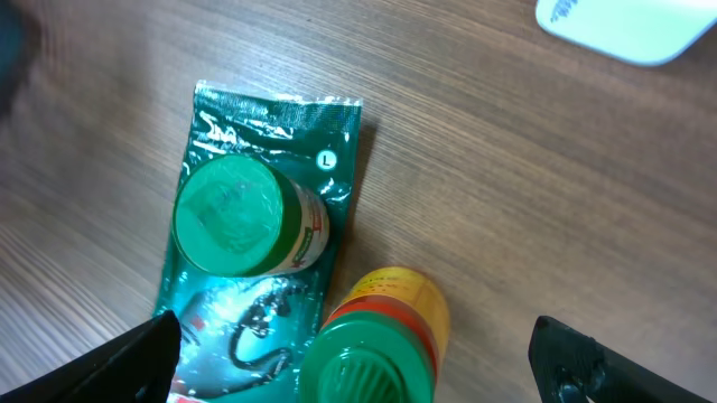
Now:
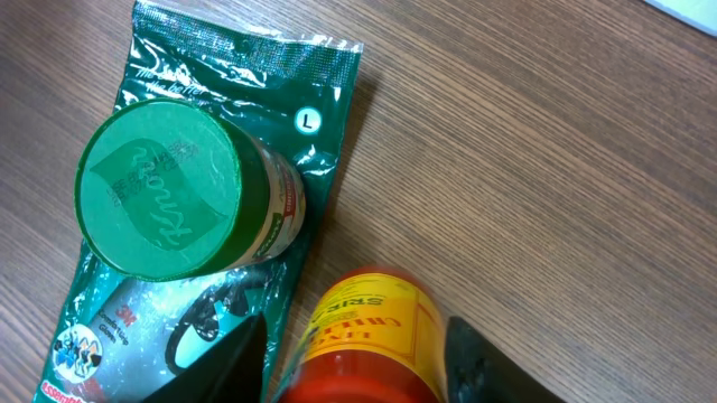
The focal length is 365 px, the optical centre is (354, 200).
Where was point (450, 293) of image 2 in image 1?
[451, 286]
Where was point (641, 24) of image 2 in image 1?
[577, 60]
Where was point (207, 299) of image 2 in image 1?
[259, 305]
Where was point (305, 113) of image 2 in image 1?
[324, 154]
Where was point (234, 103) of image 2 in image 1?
[270, 152]
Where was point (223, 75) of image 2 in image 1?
[260, 133]
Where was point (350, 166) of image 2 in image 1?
[361, 191]
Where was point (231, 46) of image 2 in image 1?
[265, 111]
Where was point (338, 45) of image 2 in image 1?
[344, 102]
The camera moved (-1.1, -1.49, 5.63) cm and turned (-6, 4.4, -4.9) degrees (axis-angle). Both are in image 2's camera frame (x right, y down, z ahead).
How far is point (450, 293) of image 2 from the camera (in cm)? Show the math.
Match in image 1: (451, 286)
Lens distortion: small
Corrected for the turn = (451, 286) rotated by (6, -4.4, 4.9) degrees = (414, 252)
Disparity in y = 252 - 293 = -41 px
Pixels from centre = 252 - 200 = 52 px
Depth = (focal length * move down - pixels from centre * move ahead) / disparity = (365 * (-1.49) - 52 * 5.63) / (-41) = (-543.85 - 292.76) / (-41) = -836.61 / (-41) = 20.4 cm
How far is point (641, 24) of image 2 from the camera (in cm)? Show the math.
Match in image 1: (577, 60)
Lens distortion: small
Corrected for the turn = (577, 60) rotated by (6, -4.4, 4.9) degrees = (561, 40)
Disparity in x = 561 - 641 = -80 px
Pixels from centre = 561 - 354 = 207 px
Depth = (focal length * move right - pixels from centre * move ahead) / disparity = (365 * (-1.1) - 207 * 5.63) / (-80) = (-401.5 - 1165.41) / (-80) = -1566.91 / (-80) = 19.6 cm
